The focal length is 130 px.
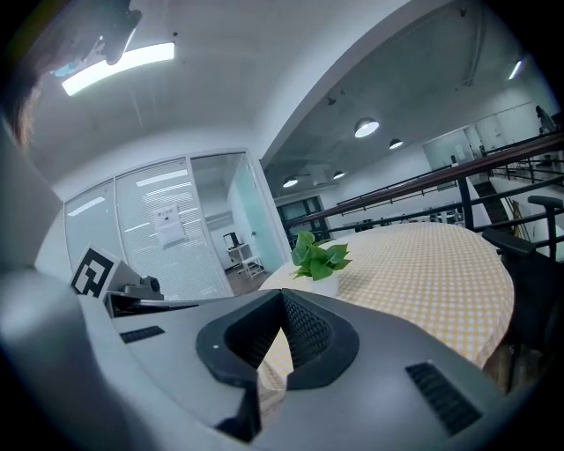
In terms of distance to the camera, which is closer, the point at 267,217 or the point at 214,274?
the point at 214,274

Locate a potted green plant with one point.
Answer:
(322,260)

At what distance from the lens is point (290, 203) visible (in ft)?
18.891

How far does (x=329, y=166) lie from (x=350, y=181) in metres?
1.110

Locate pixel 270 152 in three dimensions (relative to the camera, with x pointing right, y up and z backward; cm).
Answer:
(-14.8, 113.8, -195.7)

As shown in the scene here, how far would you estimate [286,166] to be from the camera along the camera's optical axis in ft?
15.312

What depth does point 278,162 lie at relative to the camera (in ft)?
14.861

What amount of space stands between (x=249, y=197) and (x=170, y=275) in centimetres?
171.9

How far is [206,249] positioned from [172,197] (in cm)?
80.1

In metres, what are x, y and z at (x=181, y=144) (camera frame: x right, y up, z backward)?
(-1.431, 1.149, -1.480)

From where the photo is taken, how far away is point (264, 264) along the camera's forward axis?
2.764 meters

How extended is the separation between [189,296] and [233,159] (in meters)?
2.104

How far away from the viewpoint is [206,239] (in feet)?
5.082

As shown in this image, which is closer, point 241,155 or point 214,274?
point 214,274

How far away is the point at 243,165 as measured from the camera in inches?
84.07

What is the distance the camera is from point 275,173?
4.565 m

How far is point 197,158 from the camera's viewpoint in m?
1.615

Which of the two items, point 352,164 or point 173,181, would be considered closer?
point 173,181
